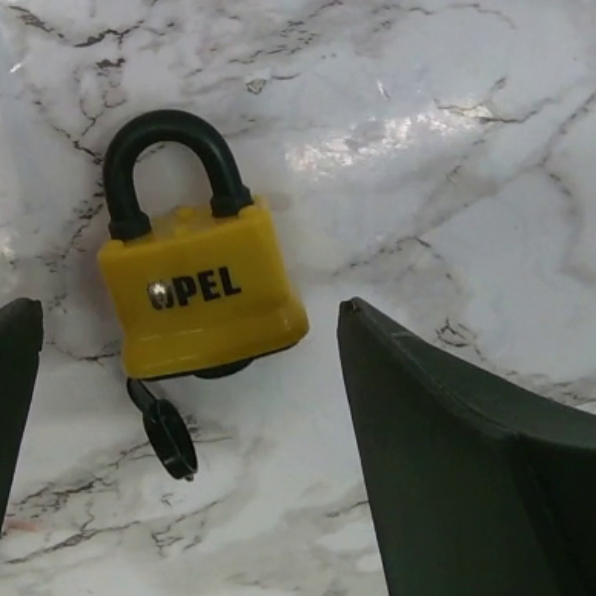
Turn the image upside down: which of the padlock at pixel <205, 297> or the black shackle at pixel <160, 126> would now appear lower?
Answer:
the black shackle
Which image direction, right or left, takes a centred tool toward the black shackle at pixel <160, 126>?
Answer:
left
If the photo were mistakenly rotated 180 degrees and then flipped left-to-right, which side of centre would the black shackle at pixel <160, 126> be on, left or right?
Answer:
left
